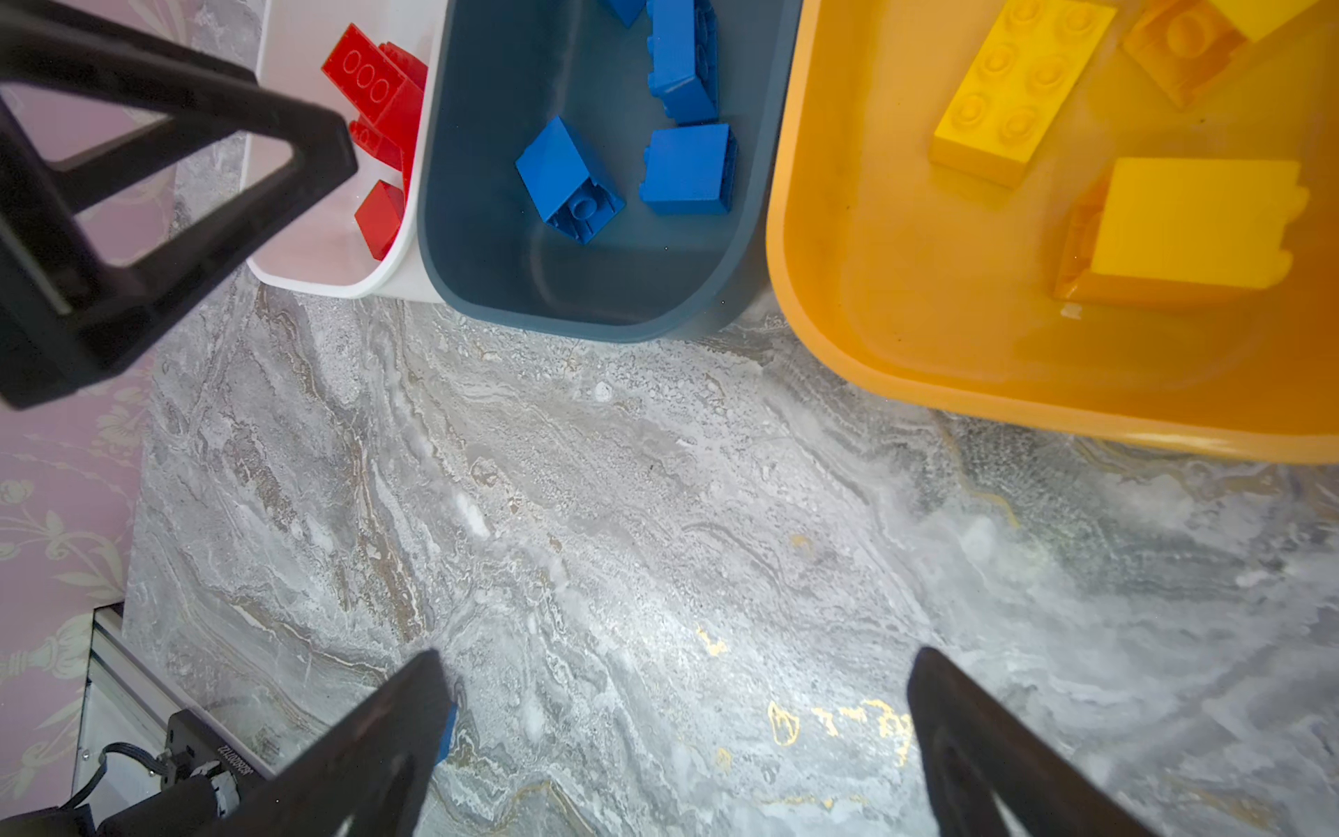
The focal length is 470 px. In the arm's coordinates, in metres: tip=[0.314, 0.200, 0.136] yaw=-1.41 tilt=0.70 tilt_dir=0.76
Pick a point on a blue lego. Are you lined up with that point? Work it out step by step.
Blue lego: at (569, 184)
Going straight down, the gripper lands at: (789, 556)
Gap right in the picture: about -0.090 m
Gap up in the picture: about 0.159 m
Picture right, in the arm's axes = (cos(yaw), sin(yaw)) = (cos(-1.41), sin(-1.41)) = (0.160, -0.987)
Picture up, in the arm's axes = (-sin(yaw), cos(yaw)) = (0.987, 0.160)
Move = gap right * picture right + gap up * picture up = -0.090 * (0.160, -0.987) + 0.159 * (0.987, 0.160) = (0.143, 0.114) m
Goal = tip + move = (0.314, 0.200) + (0.143, 0.114) = (0.457, 0.314) m
Distance to move = sqrt(0.143^2 + 0.114^2) = 0.183 m
Lined up (within 0.02 m)? 0.183 >= 0.02, so no
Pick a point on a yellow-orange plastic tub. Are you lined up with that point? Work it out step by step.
Yellow-orange plastic tub: at (913, 257)
Going straight down, the gripper lands at: (789, 556)
Gap right in the picture: about 0.053 m
Gap up in the picture: about 0.114 m
Picture right, in the arm's axes = (cos(yaw), sin(yaw)) = (cos(-1.41), sin(-1.41)) = (0.160, -0.987)
Picture up, in the arm's axes = (-sin(yaw), cos(yaw)) = (0.987, 0.160)
Move = gap right * picture right + gap up * picture up = 0.053 * (0.160, -0.987) + 0.114 * (0.987, 0.160) = (0.121, -0.034) m
Goal = tip + move = (0.314, 0.200) + (0.121, -0.034) = (0.435, 0.166) m
Distance to move = sqrt(0.121^2 + (-0.034)^2) = 0.126 m
Lined up (within 0.02 m)? 0.126 >= 0.02, so no
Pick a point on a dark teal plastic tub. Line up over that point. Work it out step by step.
Dark teal plastic tub: at (537, 59)
Going straight down, the gripper lands at: (789, 556)
Gap right in the picture: about -0.122 m
Gap up in the picture: about 0.240 m
Picture right, in the arm's axes = (cos(yaw), sin(yaw)) = (cos(-1.41), sin(-1.41)) = (0.160, -0.987)
Picture up, in the arm's axes = (-sin(yaw), cos(yaw)) = (0.987, 0.160)
Move = gap right * picture right + gap up * picture up = -0.122 * (0.160, -0.987) + 0.240 * (0.987, 0.160) = (0.217, 0.159) m
Goal = tip + move = (0.314, 0.200) + (0.217, 0.159) = (0.531, 0.359) m
Distance to move = sqrt(0.217^2 + 0.159^2) = 0.269 m
Lined up before the move (within 0.02 m)? 0.269 >= 0.02, so no
